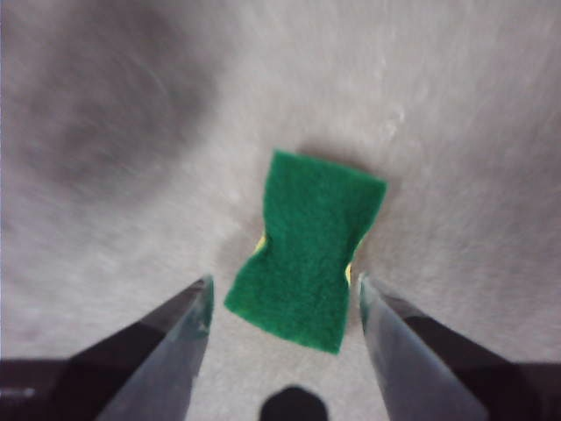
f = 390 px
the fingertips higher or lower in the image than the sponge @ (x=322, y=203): lower
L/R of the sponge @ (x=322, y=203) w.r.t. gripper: right
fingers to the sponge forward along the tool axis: 92 millimeters
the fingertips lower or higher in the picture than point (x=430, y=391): higher
